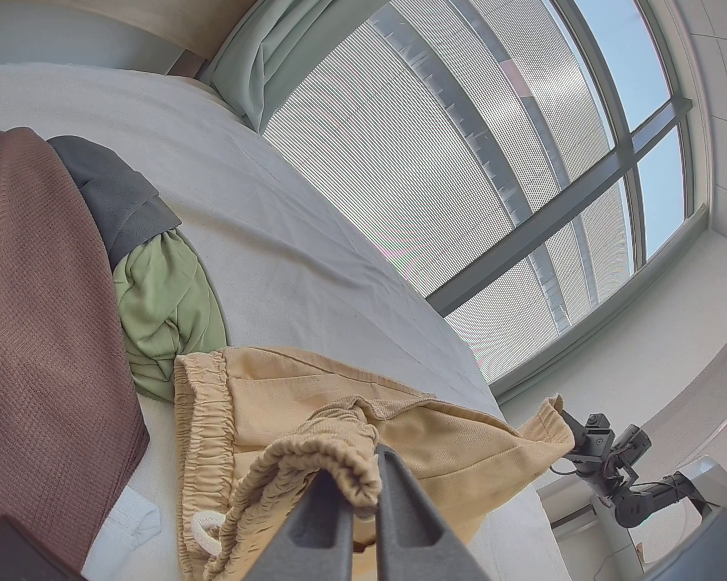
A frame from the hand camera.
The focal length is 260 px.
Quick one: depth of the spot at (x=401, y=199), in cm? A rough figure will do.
120 centimetres, roughly.
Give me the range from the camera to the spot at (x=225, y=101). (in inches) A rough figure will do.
That's 29 inches.
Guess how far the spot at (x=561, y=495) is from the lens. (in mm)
Roughly 1473 millimetres.
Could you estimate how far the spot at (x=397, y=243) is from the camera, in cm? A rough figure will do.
Depth: 133 centimetres.
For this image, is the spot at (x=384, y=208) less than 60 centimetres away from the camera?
No
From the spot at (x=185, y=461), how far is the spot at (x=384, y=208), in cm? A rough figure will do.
122 centimetres or so.
